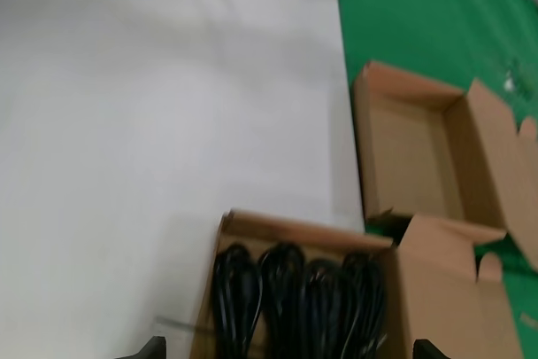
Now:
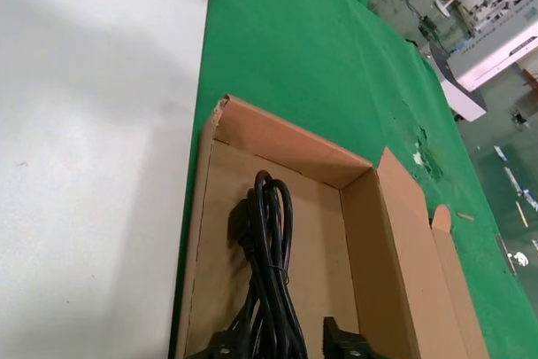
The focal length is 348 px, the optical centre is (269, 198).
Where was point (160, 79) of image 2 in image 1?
[325, 58]
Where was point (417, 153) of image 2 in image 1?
[508, 80]
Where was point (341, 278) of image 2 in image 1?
[446, 165]
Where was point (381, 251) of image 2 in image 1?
[473, 144]
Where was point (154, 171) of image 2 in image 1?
[335, 109]
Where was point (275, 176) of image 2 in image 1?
[398, 107]
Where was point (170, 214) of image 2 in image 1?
[347, 129]
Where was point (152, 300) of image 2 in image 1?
[348, 168]
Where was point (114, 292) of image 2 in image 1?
[332, 163]
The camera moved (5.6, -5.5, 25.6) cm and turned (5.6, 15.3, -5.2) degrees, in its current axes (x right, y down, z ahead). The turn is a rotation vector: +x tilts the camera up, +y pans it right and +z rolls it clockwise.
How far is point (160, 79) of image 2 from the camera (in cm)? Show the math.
Same point in image 1: (325, 58)
Lens distortion: small
Corrected for the turn = (325, 58) rotated by (-5.6, -15.3, 5.2) degrees = (242, 99)
Shift in x = 242 - 160 = 82 px
Pixels from centre = 242 - 269 = -27 px
Depth = (focal length * move right - pixels from centre * move ahead) / shift = (348 * 5.6 - (-27) * 25.6) / 82 = (1948.8 - (-691.2)) / 82 = 2640 / 82 = 32.2 cm
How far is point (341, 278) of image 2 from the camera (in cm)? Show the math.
Same point in image 1: (446, 165)
Lens distortion: small
Corrected for the turn = (446, 165) rotated by (-5.6, -15.3, 5.2) degrees = (341, 211)
Shift in y = 211 - 278 = -67 px
Pixels from centre = 211 - 198 = 13 px
Depth = (focal length * move down - pixels from centre * move ahead) / shift = (348 * (-5.5) - 13 * 25.6) / (-67) = (-1914 - 332.8) / (-67) = -2246.8 / (-67) = 33.5 cm
